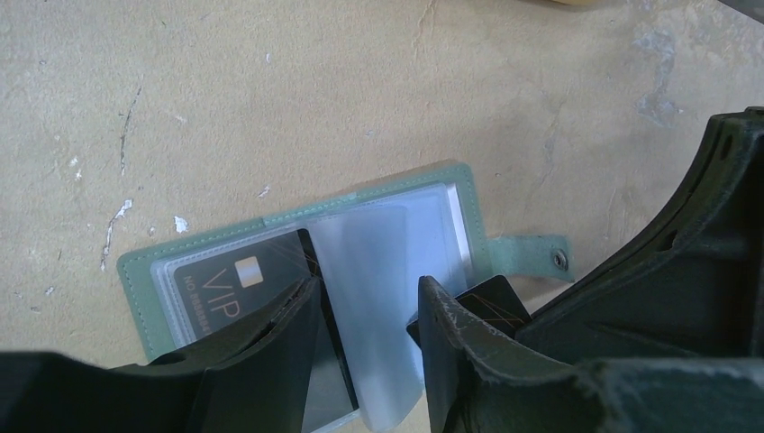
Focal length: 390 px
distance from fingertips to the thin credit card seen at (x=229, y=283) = 0.055 m.
